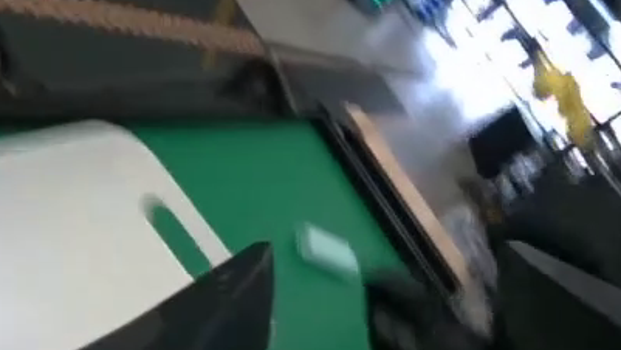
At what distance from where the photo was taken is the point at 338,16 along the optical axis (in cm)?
406.9

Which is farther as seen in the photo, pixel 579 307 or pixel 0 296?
pixel 0 296

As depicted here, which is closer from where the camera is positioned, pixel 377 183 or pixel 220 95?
pixel 220 95

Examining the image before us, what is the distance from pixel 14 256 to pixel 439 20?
5101 mm

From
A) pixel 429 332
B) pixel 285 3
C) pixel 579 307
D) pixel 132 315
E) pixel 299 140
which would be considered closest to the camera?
pixel 579 307

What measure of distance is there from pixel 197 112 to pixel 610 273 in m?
0.383

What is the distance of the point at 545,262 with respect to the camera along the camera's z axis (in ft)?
0.298

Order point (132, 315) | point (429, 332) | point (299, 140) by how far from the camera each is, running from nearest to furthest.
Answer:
point (429, 332) < point (132, 315) < point (299, 140)

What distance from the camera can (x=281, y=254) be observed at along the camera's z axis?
448 mm

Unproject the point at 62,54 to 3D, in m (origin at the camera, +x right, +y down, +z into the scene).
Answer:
(-0.801, -0.388, 1.676)

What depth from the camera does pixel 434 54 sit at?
5126 mm

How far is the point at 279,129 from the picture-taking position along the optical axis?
0.582 m

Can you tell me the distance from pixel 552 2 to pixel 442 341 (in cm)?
484.5

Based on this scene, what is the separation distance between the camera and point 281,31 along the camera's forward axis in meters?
3.088

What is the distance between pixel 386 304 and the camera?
23.1 centimetres

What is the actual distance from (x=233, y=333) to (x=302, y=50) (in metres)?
3.182

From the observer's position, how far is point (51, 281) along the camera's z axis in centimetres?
28.8

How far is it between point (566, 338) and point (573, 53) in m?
4.821

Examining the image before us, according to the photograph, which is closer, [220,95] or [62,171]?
[62,171]

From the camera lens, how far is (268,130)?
0.562m

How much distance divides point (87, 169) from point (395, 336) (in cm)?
18.0

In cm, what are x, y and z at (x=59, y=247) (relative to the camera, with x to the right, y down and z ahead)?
(-14.5, 4.2, 29.8)

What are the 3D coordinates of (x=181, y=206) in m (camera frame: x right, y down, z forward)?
(-0.072, 0.018, 0.286)
